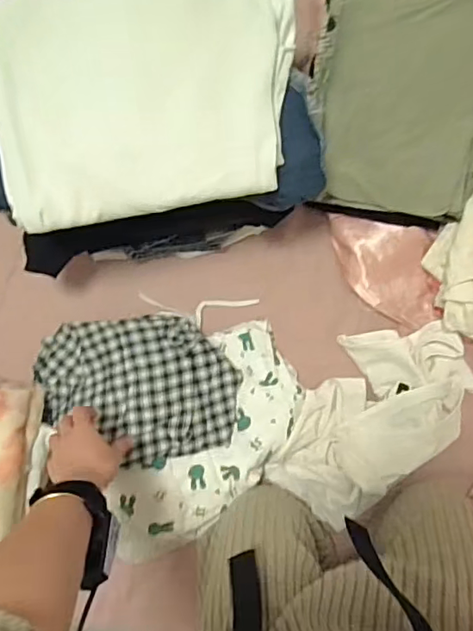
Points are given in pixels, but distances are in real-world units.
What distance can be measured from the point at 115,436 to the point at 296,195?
37.8cm

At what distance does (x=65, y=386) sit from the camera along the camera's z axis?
2.448 ft

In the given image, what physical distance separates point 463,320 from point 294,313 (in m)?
0.229

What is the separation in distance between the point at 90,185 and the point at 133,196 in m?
0.046

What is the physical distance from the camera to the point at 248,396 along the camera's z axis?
75.5cm

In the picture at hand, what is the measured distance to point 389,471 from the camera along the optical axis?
723 mm

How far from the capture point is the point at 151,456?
70.1cm

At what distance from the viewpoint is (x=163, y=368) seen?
2.359 feet

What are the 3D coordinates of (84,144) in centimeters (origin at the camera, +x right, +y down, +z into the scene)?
(-16.0, -17.9, 55.7)

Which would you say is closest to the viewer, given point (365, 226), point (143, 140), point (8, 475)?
point (143, 140)

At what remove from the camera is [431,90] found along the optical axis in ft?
2.132

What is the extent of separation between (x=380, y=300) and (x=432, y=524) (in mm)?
301

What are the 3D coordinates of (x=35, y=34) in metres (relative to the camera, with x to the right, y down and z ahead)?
(-0.205, -0.287, 0.545)

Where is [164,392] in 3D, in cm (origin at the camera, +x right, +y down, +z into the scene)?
(-9.6, 10.4, 71.3)

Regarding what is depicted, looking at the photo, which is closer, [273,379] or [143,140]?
[143,140]

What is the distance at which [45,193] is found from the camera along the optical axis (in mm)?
553

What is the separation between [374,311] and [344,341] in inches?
2.42

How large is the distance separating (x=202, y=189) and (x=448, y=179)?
328 mm

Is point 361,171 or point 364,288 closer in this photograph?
point 361,171

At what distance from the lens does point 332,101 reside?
684 millimetres

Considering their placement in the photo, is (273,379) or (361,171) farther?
(273,379)

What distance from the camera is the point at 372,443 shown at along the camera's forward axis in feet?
2.369

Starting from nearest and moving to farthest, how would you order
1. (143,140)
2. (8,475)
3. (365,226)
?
(143,140), (8,475), (365,226)
